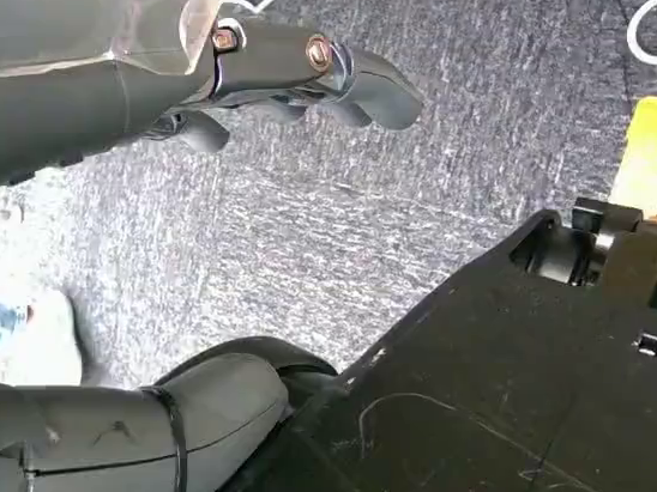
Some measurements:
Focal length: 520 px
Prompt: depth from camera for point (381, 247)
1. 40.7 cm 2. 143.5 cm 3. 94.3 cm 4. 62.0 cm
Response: 4

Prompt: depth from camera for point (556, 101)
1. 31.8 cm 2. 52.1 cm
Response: 2

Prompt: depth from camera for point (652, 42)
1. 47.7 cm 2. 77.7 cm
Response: 1

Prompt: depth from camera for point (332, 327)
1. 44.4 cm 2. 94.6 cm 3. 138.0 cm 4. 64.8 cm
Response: 4

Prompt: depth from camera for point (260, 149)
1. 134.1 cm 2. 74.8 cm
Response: 2

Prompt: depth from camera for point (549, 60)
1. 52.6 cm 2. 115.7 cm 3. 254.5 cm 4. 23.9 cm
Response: 1

